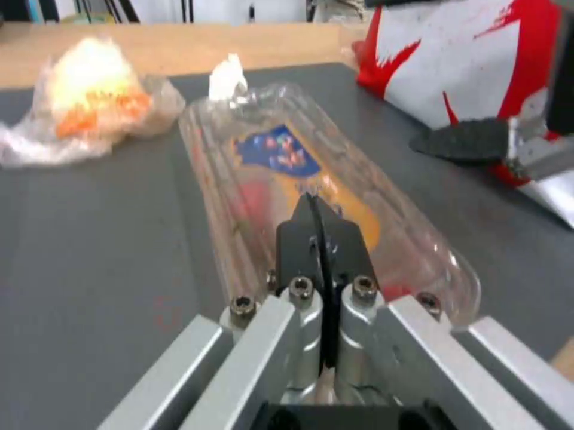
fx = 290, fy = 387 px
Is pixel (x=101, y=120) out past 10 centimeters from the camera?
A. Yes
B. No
A
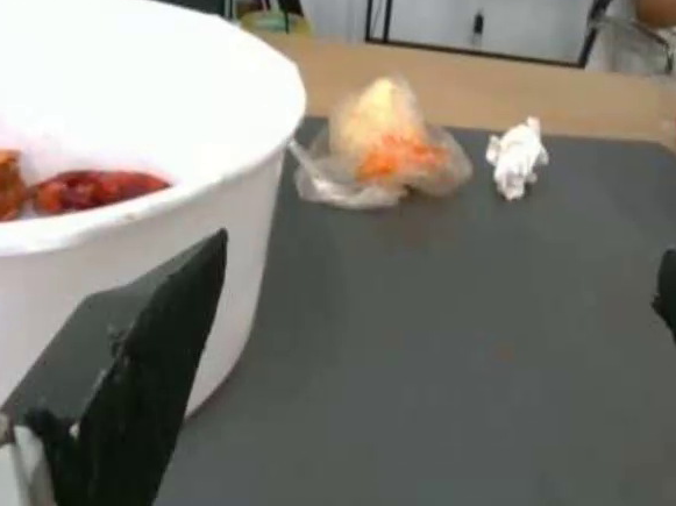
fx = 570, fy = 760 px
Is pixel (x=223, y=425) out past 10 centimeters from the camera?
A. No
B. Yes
B
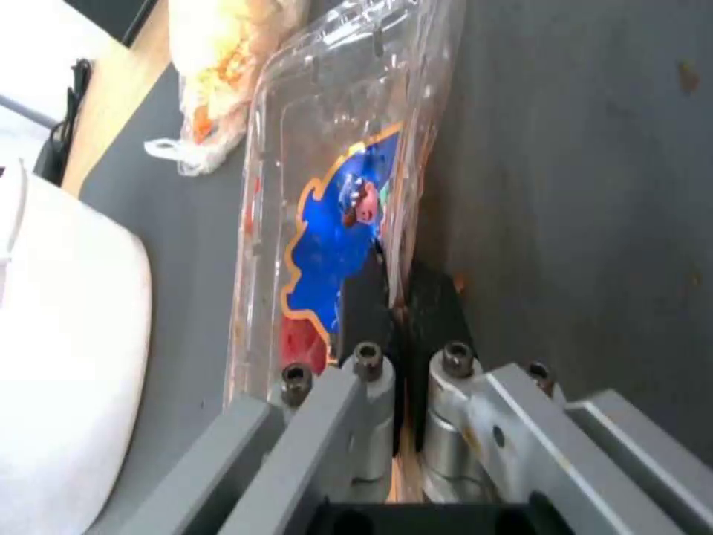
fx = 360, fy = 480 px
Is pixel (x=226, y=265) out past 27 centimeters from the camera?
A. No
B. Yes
A
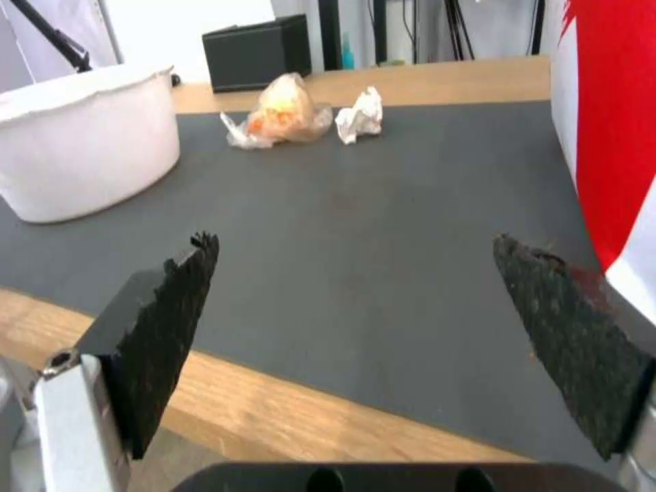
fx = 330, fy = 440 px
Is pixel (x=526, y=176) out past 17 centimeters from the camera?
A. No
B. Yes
B
